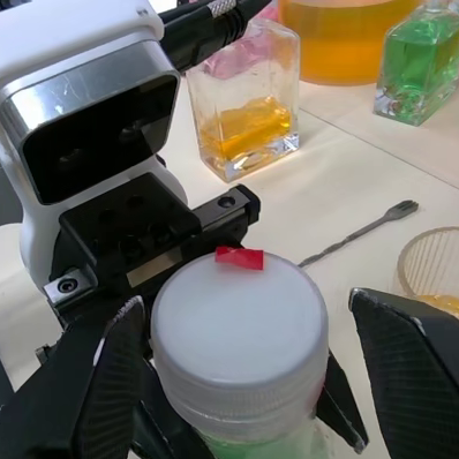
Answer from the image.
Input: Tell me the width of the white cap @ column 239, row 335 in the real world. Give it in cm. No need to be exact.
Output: 4
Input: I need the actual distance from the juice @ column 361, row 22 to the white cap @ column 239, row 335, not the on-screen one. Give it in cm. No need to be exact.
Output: 50
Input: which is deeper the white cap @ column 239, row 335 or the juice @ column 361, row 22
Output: juice
